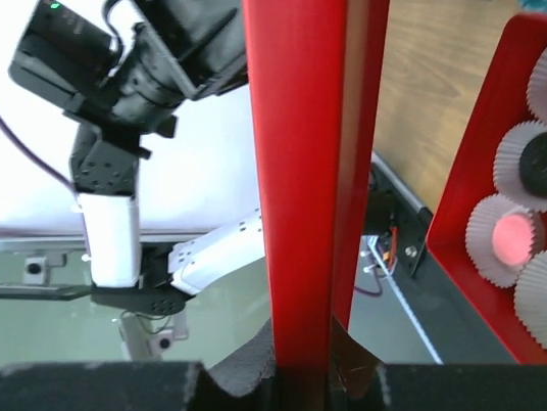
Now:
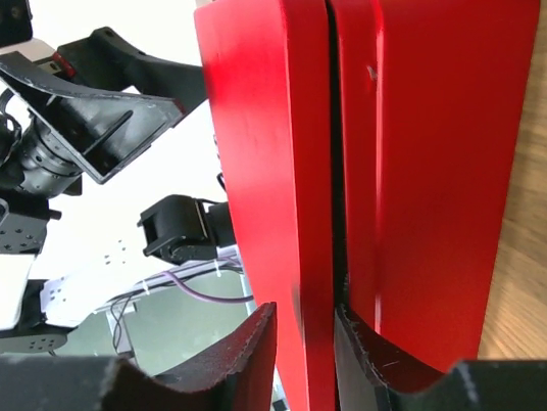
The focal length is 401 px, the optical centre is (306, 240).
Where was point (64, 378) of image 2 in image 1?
on the gripper
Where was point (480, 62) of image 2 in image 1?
out of view
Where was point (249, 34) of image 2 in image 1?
out of view
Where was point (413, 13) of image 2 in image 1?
out of view
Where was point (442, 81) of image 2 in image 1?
out of view
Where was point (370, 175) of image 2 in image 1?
out of view
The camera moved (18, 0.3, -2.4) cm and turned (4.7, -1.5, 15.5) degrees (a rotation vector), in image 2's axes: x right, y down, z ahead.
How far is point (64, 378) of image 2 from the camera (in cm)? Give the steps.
In image 1: it moves with the camera, so can't triangulate
Depth by eye ≈ 3.4 cm
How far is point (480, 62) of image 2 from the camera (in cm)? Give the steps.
In image 1: out of view, so can't triangulate
Depth by eye ≈ 11.9 cm
